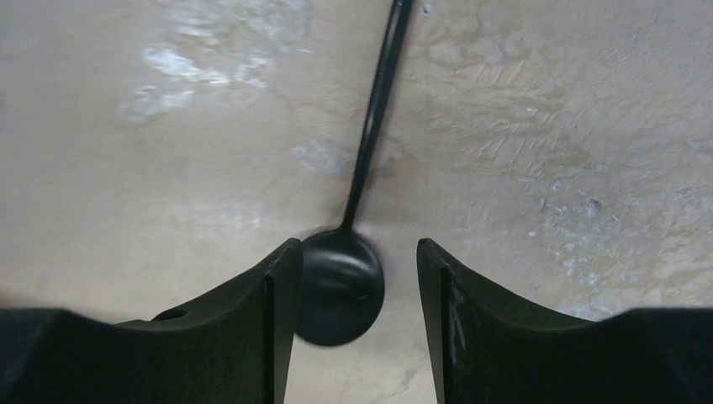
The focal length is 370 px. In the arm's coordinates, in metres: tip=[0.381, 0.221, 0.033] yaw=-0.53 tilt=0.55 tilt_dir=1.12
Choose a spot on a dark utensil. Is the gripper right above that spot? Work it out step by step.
Dark utensil: at (342, 278)
Going straight down, the gripper lands at: (362, 223)
Error right in the image: about -0.008 m
Error up in the image: about -0.022 m
Image right, in the arm's axes = (cos(yaw), sin(yaw)) = (cos(-0.53), sin(-0.53)) = (0.863, -0.506)
Image up, in the arm's axes = (-sin(yaw), cos(yaw)) = (0.506, 0.863)
Move = error right * image right + error up * image up = -0.008 * (0.863, -0.506) + (-0.022) * (0.506, 0.863) = (-0.018, -0.015) m
New position = tip + move = (0.381, 0.221) + (-0.018, -0.015) = (0.363, 0.206) m
Distance to move = sqrt((-0.018)^2 + (-0.015)^2) = 0.023 m
Lined up (within 0.02 m)? 0.023 >= 0.02, so no
